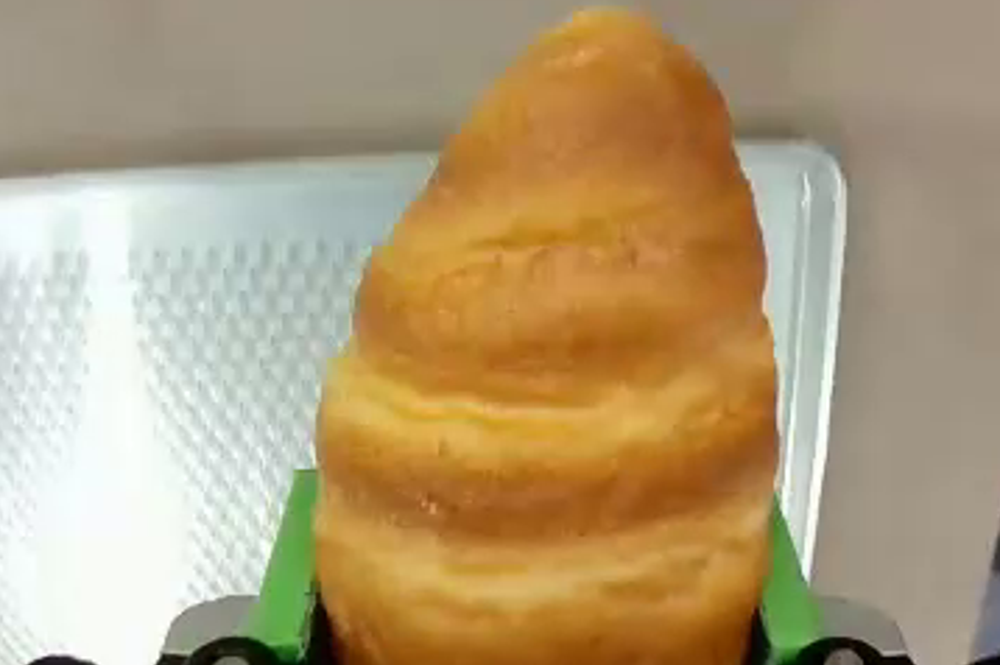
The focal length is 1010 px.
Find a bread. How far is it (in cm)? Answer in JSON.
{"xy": [548, 412], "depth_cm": 10.4}
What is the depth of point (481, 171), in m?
0.110
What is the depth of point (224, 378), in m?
0.299
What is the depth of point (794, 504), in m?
0.325
